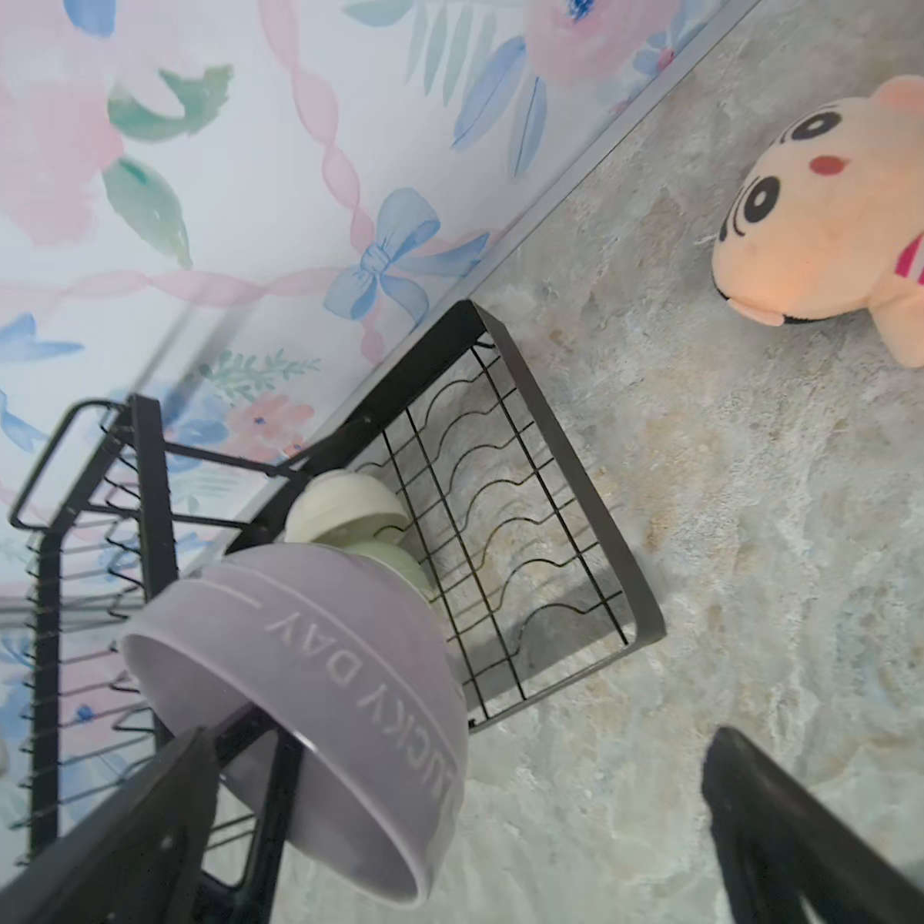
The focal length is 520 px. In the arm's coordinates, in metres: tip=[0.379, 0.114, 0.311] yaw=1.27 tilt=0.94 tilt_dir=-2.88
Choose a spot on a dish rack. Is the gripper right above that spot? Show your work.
Dish rack: at (541, 598)
Where the gripper would land: (753, 668)
Offset right in the picture: about -0.149 m
Offset up in the picture: about 0.045 m
Picture right, in the arm's axes = (cos(yaw), sin(yaw)) = (cos(1.27), sin(1.27)) = (0.296, 0.955)
Picture up, in the arm's axes = (-sin(yaw), cos(yaw)) = (-0.955, 0.296)
Move = offset right * picture right + offset up * picture up = -0.149 * (0.296, 0.955) + 0.045 * (-0.955, 0.296) = (-0.087, -0.129) m
Target = tip + move = (0.379, 0.114) + (-0.087, -0.129) = (0.292, -0.015) m
Length of the move = sqrt((-0.087)^2 + (-0.129)^2) = 0.156 m
Lined up (within 0.02 m)? 0.156 >= 0.02, so no
